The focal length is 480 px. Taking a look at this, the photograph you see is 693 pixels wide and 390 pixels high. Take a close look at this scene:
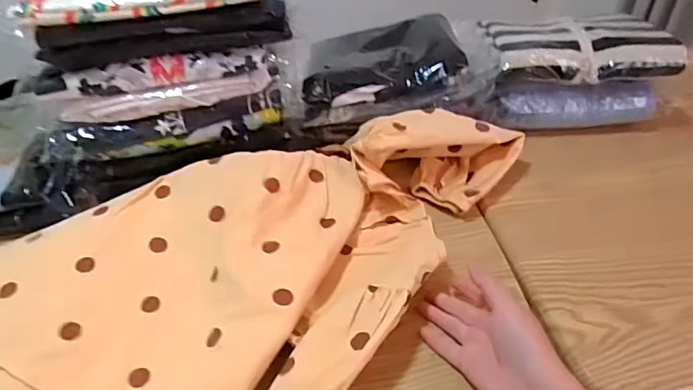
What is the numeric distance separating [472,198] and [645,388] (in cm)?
25.0

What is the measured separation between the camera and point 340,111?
0.633 metres

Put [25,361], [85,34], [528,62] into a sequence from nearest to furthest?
[25,361]
[85,34]
[528,62]

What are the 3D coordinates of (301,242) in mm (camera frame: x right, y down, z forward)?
(-48, 51, 501)

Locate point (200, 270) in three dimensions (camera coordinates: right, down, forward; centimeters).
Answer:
(-14.6, 7.7, 47.7)

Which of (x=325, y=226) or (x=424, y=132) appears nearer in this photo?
(x=325, y=226)

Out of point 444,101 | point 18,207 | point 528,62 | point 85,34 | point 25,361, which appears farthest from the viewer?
point 444,101

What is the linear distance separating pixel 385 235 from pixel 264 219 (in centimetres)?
13.3

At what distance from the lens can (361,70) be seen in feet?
1.989

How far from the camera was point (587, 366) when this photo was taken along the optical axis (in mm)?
416

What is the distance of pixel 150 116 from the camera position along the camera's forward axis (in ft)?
1.742

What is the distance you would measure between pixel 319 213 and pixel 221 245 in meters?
0.111

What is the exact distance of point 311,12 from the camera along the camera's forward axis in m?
1.465

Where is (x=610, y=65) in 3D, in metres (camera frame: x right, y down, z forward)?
(0.348, -0.170, 0.630)

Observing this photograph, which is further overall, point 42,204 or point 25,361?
point 42,204

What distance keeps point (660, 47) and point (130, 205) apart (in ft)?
2.281

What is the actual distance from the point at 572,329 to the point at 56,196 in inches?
22.39

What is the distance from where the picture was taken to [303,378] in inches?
15.01

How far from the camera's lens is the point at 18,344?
1.393 ft

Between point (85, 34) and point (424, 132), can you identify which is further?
point (424, 132)

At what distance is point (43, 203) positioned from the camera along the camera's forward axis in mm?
543

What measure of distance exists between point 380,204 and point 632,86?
1.267 feet

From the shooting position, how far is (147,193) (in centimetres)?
54.8
